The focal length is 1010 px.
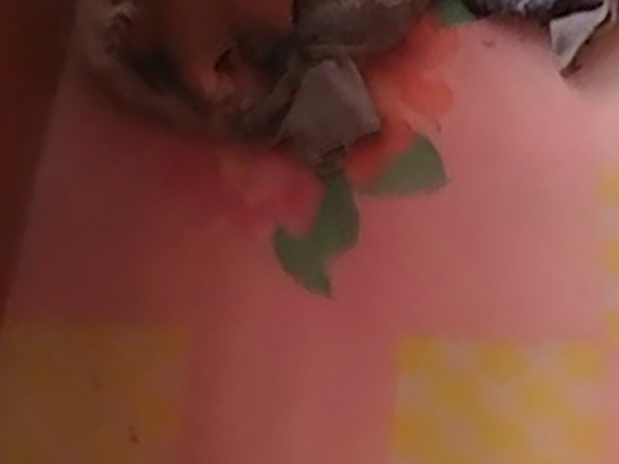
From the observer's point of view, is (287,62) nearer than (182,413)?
No

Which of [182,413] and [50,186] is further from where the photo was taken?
[50,186]

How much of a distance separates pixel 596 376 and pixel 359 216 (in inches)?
6.21

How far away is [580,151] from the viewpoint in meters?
0.579

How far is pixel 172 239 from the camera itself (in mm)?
576

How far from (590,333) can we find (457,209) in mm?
105

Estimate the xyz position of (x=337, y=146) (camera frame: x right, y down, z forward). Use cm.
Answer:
(1.7, -4.9, 58.3)

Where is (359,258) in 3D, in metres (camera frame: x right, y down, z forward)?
(0.029, 0.015, 0.563)

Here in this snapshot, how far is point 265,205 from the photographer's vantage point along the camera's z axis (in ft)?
1.901

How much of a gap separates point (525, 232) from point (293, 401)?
16.1 cm

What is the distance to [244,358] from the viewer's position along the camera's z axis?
1.780 ft

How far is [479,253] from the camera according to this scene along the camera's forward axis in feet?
1.840

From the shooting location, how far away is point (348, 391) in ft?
1.740

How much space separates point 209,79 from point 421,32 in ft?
0.445

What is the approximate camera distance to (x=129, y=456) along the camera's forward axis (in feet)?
1.695

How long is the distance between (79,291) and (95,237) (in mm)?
33

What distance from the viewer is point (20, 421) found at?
1.711ft

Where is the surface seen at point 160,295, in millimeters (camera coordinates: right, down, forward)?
(-80, 35, 562)

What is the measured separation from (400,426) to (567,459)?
86 millimetres

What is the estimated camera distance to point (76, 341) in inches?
21.57

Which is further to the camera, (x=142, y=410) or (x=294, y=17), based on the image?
(x=294, y=17)
